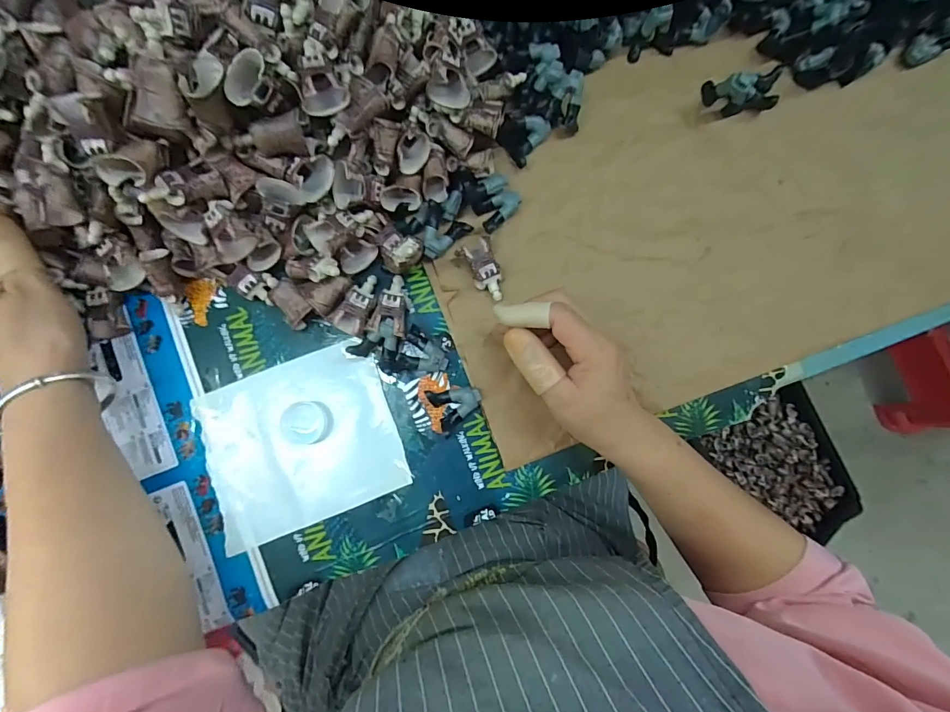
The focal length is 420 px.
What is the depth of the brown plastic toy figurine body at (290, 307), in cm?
32.3
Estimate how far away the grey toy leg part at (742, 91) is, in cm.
34.2
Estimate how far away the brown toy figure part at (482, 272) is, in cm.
32.9
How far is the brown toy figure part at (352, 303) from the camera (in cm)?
32.3
